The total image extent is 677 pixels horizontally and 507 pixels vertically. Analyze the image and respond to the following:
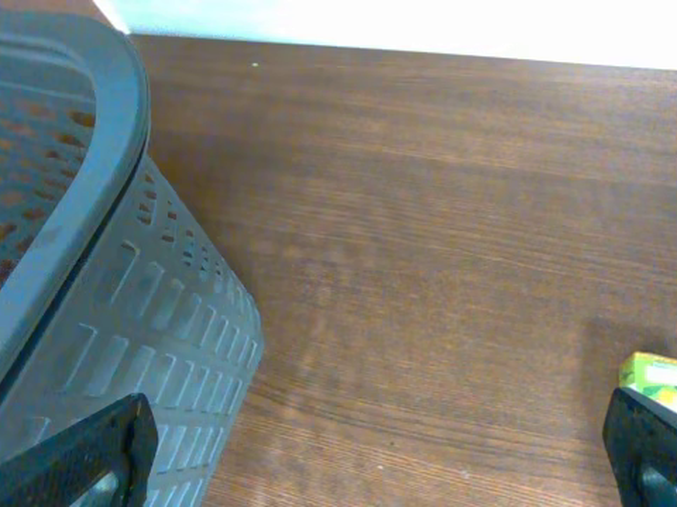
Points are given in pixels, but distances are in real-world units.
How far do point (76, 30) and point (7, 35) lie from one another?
3.5cm

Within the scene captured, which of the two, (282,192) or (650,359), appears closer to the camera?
(650,359)

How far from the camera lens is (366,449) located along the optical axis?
0.371 meters

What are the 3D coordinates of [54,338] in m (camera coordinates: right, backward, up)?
(-0.098, -0.168, -0.030)

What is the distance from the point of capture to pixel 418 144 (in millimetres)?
483

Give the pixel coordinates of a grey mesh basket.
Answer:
(28, 241)

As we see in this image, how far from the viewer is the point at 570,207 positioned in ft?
1.368

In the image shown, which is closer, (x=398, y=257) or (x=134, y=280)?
(x=134, y=280)

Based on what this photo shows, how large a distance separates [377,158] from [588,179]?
21.4cm

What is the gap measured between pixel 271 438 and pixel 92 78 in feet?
1.015

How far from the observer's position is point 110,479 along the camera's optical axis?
0.087 metres

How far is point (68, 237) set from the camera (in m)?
0.151

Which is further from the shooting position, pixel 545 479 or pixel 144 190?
pixel 545 479

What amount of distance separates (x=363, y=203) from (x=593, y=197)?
22.4 centimetres

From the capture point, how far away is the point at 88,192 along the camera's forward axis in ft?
0.515

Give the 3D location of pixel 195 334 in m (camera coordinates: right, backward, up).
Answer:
(-0.082, -0.274, -0.047)

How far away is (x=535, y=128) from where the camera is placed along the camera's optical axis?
0.460 metres

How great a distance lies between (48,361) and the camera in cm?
16.9
